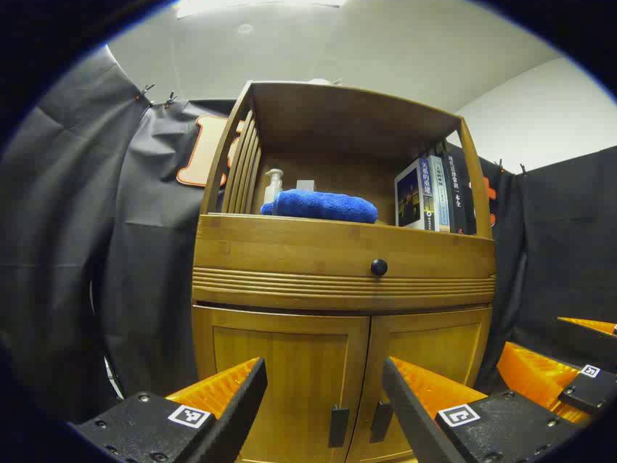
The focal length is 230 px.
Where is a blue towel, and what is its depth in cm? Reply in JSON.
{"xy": [325, 206], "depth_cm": 36.6}
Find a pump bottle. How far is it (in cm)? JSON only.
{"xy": [273, 185], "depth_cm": 57.1}
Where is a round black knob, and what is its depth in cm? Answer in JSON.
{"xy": [378, 267], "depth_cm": 32.3}
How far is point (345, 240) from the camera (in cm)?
33.5
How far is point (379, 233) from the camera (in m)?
0.34
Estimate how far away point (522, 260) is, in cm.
81.2
